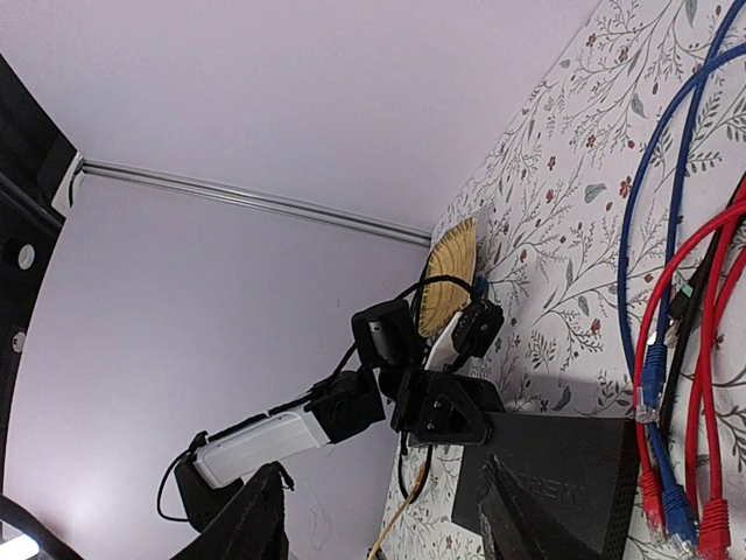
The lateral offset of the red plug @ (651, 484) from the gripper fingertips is 0.150 m to the right.
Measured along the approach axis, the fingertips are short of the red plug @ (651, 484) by 0.035 m.
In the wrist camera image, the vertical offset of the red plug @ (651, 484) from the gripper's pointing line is 0.084 m down.
